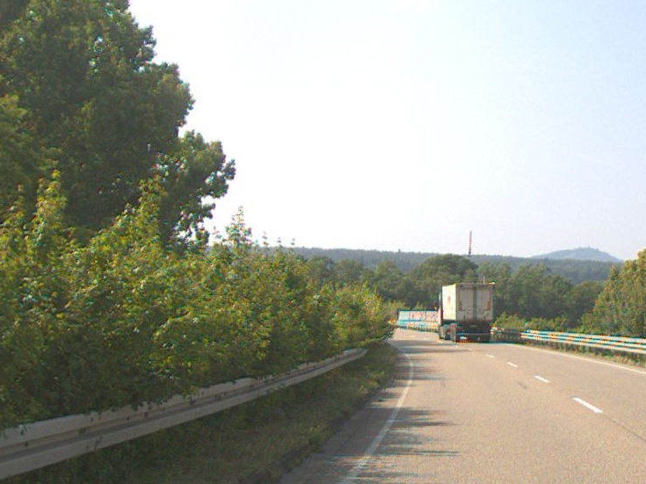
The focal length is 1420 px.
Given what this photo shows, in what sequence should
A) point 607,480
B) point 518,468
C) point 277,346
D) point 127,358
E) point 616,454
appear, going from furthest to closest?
1. point 277,346
2. point 616,454
3. point 518,468
4. point 607,480
5. point 127,358

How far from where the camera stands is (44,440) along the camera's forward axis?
389 inches

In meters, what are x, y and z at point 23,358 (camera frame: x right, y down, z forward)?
(-1.70, 0.64, 8.40)

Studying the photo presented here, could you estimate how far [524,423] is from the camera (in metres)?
21.2

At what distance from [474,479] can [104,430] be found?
14.2 ft

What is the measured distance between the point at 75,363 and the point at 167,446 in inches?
135

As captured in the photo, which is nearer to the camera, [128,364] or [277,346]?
[128,364]

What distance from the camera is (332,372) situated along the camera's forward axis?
30.1 meters

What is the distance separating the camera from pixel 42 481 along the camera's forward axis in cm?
1032

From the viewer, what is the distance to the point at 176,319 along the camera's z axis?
11.4m

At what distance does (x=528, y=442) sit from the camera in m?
18.1

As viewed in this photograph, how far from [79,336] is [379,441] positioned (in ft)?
28.8

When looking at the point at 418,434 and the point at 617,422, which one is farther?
the point at 617,422

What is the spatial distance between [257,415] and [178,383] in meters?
7.07

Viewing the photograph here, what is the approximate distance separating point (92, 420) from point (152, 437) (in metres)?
2.31

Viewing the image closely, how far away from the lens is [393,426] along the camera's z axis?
21326 millimetres

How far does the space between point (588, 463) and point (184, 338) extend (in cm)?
523

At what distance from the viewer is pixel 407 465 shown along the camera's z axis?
15.3 metres

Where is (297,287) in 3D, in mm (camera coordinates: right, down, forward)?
(-389, 703, 22887)

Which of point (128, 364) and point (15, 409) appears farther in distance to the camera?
point (128, 364)

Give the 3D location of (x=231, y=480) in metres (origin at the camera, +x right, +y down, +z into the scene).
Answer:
(-0.77, 1.93, 12.14)

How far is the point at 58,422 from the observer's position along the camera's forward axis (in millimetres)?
9927

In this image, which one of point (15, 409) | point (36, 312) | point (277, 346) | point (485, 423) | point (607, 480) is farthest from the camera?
point (485, 423)
